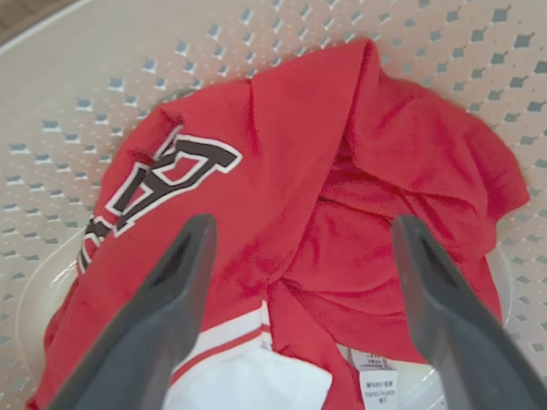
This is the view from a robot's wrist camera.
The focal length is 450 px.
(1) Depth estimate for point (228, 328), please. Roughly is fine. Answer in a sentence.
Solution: The depth is 200 millimeters.
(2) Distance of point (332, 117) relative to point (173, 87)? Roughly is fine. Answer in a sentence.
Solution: That's roughly 66 millimeters.
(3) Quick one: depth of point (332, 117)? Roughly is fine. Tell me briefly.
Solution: Close to 188 millimeters.
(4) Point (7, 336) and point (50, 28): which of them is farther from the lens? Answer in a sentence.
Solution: I think point (7, 336).
